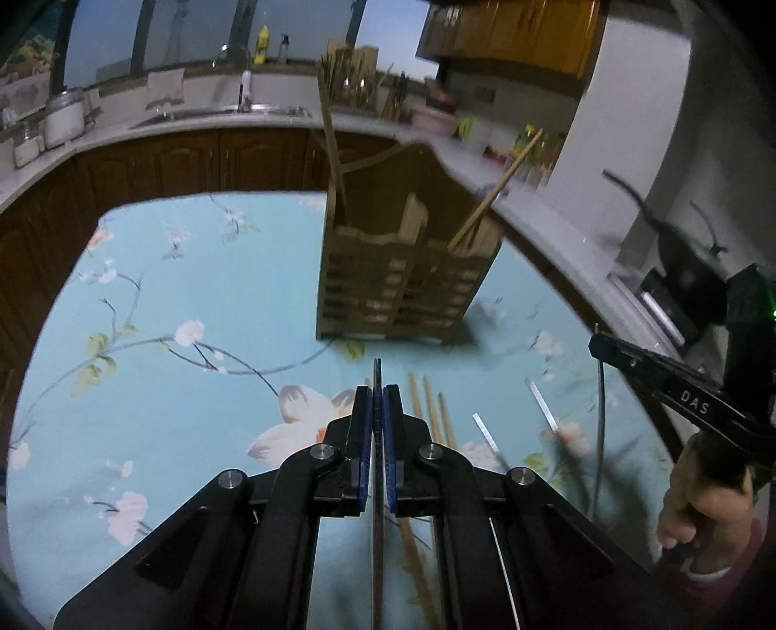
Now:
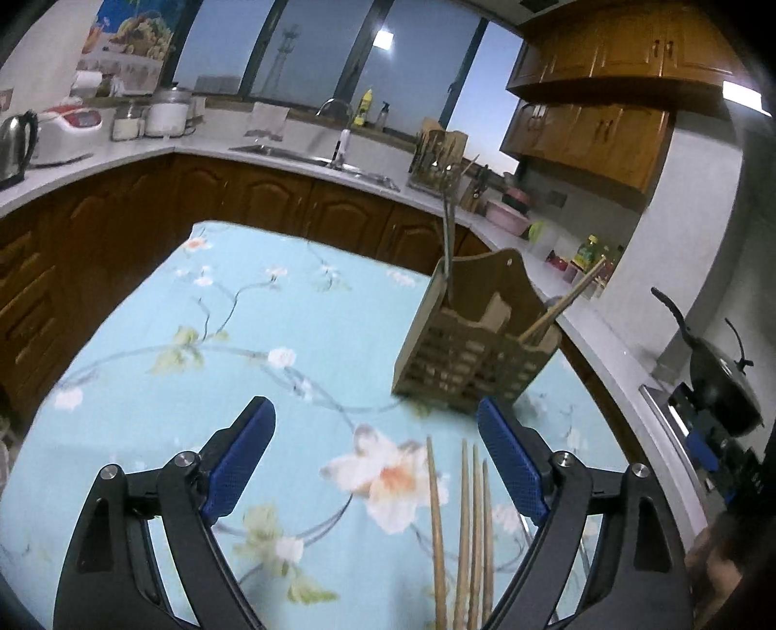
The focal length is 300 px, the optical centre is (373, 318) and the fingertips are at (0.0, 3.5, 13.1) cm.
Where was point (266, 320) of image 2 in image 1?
[170, 295]
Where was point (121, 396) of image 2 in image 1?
[56, 433]
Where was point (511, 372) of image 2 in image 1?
[447, 285]
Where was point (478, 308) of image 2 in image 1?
[392, 217]
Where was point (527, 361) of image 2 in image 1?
[465, 269]
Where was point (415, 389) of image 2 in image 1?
[340, 328]
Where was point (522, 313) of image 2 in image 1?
[449, 213]
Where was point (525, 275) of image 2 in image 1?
[441, 168]
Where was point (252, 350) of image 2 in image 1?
[159, 335]
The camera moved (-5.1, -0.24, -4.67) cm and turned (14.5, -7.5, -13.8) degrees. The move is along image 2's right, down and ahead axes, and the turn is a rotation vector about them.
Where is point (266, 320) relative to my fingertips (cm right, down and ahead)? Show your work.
Same point in image 1: (170, 295)
Lens distortion: too large to triangulate
Depth: about 35.3 cm
Right of the camera: about -13.2 cm
Down from the camera: about 0.2 cm
Offset = (right, down, depth) - fingertips = (-13.2, 0.2, 35.3) - (0.0, 3.5, 13.1) = (-13.2, -3.3, 22.2) cm
Would closing now pinch that exact spot? no
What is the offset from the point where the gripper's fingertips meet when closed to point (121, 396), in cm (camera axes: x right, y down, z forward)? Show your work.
Same point in image 1: (56, 433)
Lens distortion: too large to triangulate
Depth: about 19.1 cm
Right of the camera: about -22.7 cm
Down from the camera: about 7.0 cm
Offset = (right, down, depth) - fingertips = (-22.7, 7.0, 19.1) - (0.0, 3.5, 13.1) = (-22.7, 3.5, 6.0) cm
Would closing now pinch that exact spot? no
